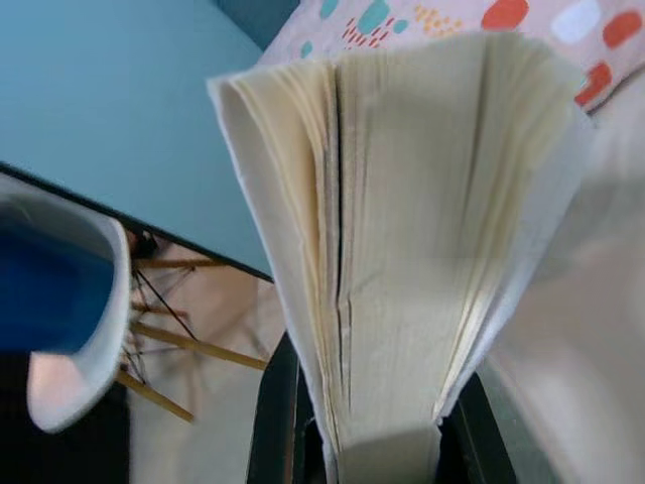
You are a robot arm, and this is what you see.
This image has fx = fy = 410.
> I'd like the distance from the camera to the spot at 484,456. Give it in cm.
6.6
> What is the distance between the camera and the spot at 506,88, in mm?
58
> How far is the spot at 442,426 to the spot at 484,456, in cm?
0.7
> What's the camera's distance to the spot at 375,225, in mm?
61
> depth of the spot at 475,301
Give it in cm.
6.3
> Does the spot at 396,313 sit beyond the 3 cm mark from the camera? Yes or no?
yes
